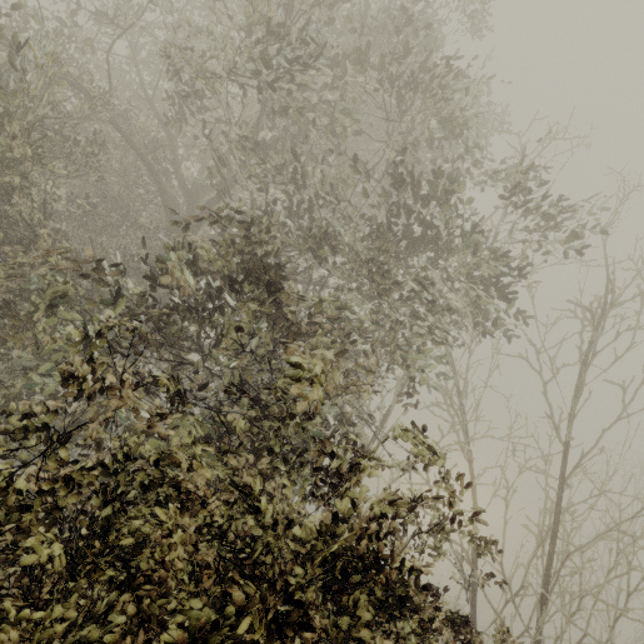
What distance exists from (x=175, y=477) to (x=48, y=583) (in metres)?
1.14

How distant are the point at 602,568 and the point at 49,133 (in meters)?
26.2

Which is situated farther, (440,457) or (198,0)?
(198,0)

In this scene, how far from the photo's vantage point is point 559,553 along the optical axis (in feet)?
22.3

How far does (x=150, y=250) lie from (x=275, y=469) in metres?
9.43

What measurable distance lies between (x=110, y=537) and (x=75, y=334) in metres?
1.28

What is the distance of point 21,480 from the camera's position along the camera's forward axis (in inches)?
88.0

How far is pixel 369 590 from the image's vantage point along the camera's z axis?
2302mm

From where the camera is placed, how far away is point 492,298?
6959 millimetres

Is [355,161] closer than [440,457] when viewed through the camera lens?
No

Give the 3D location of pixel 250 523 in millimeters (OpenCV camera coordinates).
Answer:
(-491, 1393, 2666)

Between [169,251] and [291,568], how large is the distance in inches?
144

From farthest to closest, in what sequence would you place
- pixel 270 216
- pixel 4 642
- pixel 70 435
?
1. pixel 270 216
2. pixel 70 435
3. pixel 4 642

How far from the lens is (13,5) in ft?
18.0

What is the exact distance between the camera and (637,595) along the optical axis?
1733 centimetres

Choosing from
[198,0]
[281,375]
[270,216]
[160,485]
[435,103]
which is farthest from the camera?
[198,0]

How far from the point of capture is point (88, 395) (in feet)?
7.48

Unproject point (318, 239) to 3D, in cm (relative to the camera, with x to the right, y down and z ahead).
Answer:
(-5, -117, 587)

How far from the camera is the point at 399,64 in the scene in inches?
278

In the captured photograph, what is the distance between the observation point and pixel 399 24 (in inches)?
368

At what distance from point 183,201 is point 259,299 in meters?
9.49

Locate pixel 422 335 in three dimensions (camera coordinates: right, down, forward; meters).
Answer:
(1.53, 0.23, 6.14)

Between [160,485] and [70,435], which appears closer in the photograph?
[70,435]
